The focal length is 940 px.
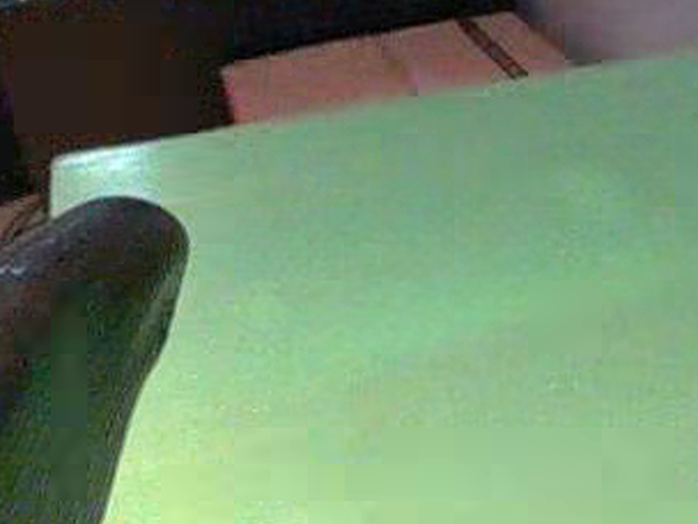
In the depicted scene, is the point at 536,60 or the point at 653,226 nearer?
the point at 653,226

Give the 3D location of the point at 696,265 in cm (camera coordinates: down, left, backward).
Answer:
(0.2, -16.9, -44.9)

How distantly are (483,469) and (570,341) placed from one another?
83 millimetres

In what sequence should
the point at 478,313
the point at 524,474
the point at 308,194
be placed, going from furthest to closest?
the point at 308,194
the point at 478,313
the point at 524,474

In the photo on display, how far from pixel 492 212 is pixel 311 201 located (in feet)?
0.328

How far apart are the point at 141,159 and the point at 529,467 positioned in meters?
0.314

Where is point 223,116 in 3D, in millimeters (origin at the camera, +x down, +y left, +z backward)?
(-149, 127, -952)

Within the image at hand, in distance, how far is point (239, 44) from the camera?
911 millimetres

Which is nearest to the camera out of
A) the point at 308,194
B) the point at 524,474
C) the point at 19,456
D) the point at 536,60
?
the point at 19,456

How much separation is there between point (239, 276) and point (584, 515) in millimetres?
205

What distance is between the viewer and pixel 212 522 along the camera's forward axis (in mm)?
354

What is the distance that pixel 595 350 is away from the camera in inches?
16.10

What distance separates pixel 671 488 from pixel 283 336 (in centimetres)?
17.7

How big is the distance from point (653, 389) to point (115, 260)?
337 millimetres

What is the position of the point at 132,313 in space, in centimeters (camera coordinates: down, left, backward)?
(0.5, 2.1, -9.1)

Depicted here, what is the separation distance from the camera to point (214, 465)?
0.375 meters

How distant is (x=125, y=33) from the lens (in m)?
0.882

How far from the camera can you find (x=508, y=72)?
0.832 meters

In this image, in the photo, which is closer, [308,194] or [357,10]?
[308,194]

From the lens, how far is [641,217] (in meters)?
0.484

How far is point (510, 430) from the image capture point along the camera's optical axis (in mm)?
377

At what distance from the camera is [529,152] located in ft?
1.781
